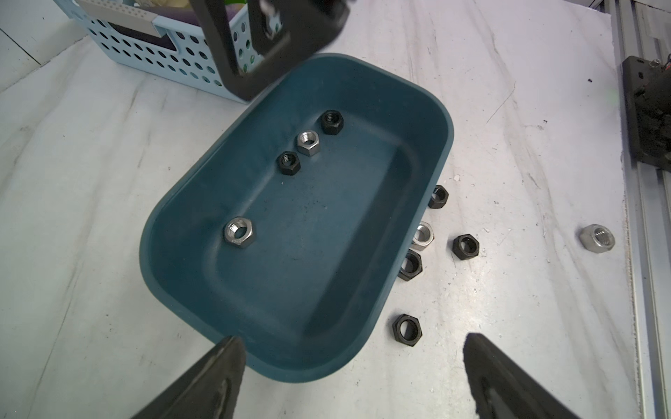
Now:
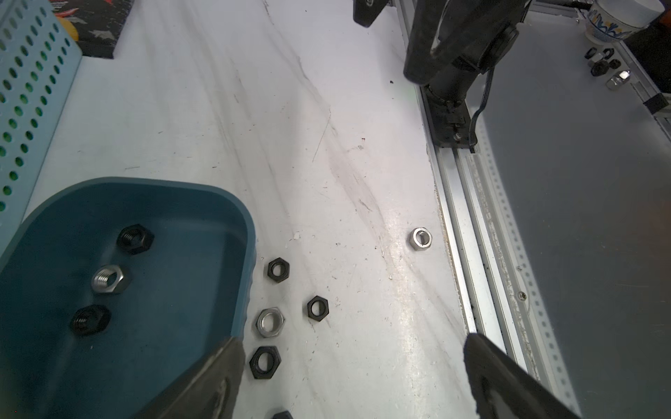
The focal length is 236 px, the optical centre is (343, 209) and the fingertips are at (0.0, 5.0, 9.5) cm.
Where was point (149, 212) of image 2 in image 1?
[347, 105]
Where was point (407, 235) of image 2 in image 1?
[577, 228]
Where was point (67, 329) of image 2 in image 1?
[274, 160]
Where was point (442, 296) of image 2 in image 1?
[610, 311]
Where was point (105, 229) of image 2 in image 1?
[317, 104]
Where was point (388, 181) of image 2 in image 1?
[566, 169]
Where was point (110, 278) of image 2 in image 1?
[309, 141]
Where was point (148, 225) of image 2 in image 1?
[343, 116]
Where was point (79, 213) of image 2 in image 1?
[317, 78]
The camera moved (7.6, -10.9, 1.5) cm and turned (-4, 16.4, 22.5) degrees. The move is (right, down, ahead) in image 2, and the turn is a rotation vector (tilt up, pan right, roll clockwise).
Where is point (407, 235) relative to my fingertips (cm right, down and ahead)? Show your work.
Match in image 1: (577, 228)
Lens distortion: small
Without the rotation = (577, 228) rotated by (4, -16.4, -22.5) degrees = (462, 147)
Shift in y = 147 - 235 = -88 px
Pixels from centre = 147 - 209 = -62 px
Depth = (focal length * move down - pixels from centre * move ahead) / shift = (236 * (-10.9) - (-62) * 1.5) / (-88) = (-2572.4 - (-93)) / (-88) = -2479.4 / (-88) = 28.2 cm
Right of the camera ~ 7.6 cm
Down from the camera ~ 2.9 cm
Offset = (right, down, depth) - fingertips = (7.6, 2.9, 28.2) - (0.0, 5.0, 9.5) = (7.6, -2.1, 18.7) cm
Between the fingers? no
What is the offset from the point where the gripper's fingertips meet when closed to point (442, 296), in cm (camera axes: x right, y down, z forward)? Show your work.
Match in image 1: (610, 311)
Lens distortion: small
Without the rotation = (610, 311) rotated by (4, -16.4, -22.5) degrees = (500, 200)
Shift in y = 200 - 296 = -96 px
Pixels from centre = 200 - 209 = -9 px
Depth = (focal length * move down - pixels from centre * move ahead) / shift = (236 * (-10.9) - (-9) * 1.5) / (-96) = (-2572.4 - (-13.5)) / (-96) = -2558.9 / (-96) = 26.7 cm
Right of the camera ~ 11.2 cm
Down from the camera ~ 9.3 cm
Offset = (right, down, depth) - fingertips = (11.2, 9.3, 26.7) - (0.0, 5.0, 9.5) = (11.2, 4.3, 17.2) cm
Between the fingers? no
